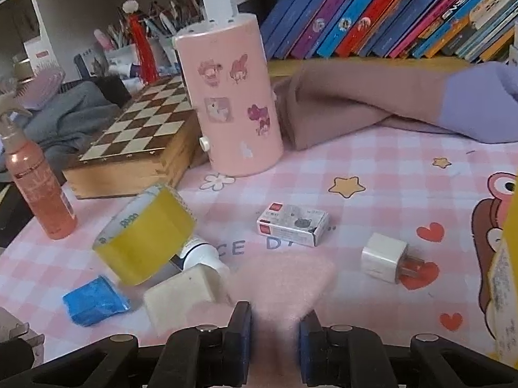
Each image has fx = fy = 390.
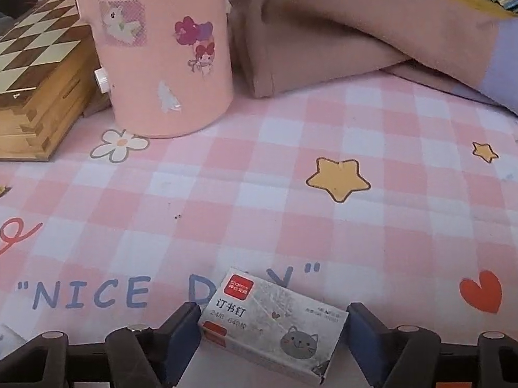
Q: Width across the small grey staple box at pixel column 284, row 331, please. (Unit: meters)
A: That'd be about 0.031 meters.
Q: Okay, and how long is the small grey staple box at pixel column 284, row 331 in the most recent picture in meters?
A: Probably 0.052 meters.
